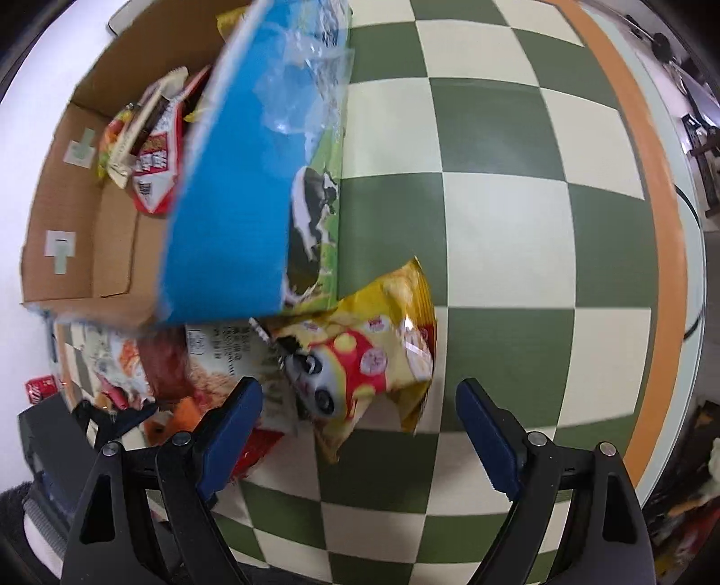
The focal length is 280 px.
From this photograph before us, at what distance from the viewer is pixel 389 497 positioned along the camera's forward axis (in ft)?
0.512

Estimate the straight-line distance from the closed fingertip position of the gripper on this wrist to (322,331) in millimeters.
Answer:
30

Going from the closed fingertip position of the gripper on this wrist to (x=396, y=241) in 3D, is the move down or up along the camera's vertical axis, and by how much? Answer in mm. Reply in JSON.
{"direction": "up", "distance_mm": 71}

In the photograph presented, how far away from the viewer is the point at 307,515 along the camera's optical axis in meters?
0.173

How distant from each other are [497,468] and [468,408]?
0.112 ft

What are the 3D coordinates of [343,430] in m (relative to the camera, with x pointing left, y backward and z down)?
(0.007, -0.116, 0.057)

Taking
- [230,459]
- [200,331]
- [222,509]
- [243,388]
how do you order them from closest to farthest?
[230,459]
[243,388]
[200,331]
[222,509]

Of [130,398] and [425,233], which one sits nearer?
[425,233]

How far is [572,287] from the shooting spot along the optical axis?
122 millimetres

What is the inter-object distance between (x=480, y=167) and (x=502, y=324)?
0.289ft

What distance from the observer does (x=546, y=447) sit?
0.063 m

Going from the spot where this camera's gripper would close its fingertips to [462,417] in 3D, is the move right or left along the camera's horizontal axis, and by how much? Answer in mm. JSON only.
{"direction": "right", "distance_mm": 44}

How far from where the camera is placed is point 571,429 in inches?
4.88

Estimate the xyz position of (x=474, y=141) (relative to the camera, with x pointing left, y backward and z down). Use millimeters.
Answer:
(-68, -130, -96)

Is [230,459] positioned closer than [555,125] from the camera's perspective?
Yes

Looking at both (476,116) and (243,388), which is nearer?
(243,388)

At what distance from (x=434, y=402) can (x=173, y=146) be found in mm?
248

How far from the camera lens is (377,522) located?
0.522 ft

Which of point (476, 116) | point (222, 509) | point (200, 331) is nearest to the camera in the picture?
point (476, 116)

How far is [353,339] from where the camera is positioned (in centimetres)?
12.3

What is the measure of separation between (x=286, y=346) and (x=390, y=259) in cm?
7.0

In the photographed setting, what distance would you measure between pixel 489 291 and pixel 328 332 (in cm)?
8.6

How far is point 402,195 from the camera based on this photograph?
143 mm

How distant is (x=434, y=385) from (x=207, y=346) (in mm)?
147

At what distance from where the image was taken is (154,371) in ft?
0.634

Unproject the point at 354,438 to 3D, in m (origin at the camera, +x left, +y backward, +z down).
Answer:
(0.002, -0.159, 0.083)

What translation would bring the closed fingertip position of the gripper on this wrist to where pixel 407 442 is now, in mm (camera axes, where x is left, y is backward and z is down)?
(-29, -22, 46)
